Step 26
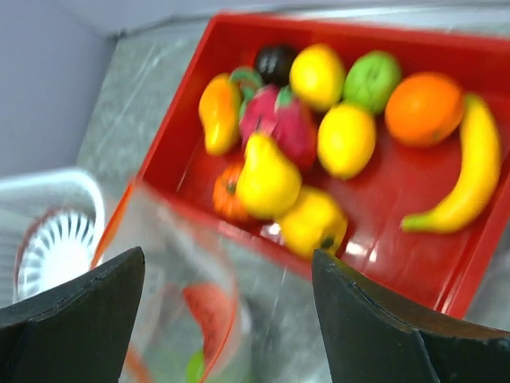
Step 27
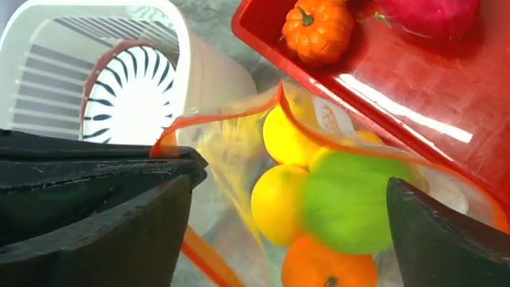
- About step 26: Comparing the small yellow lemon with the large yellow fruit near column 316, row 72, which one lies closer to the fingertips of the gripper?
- the small yellow lemon
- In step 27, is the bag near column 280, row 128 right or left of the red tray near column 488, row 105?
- left
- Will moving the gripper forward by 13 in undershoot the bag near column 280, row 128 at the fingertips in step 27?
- nope
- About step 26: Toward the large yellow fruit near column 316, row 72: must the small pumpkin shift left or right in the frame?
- right
